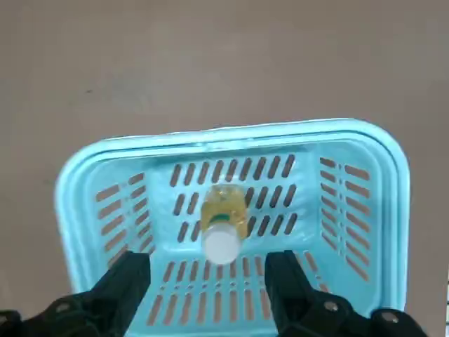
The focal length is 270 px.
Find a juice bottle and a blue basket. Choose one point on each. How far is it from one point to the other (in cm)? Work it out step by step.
Juice bottle: at (223, 224), depth ≈ 28.8 cm
Blue basket: at (232, 137), depth ≈ 23.9 cm
Gap across the image ≈ 8.6 cm
Depth gap = 28.8 - 23.9 = 4.9 cm
Distance = √(gap across the image² + depth gap²) = √(8.6² + 4.9²) = 9.9 cm
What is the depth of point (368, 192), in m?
0.275
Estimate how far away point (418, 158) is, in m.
0.413
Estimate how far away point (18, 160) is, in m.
0.428
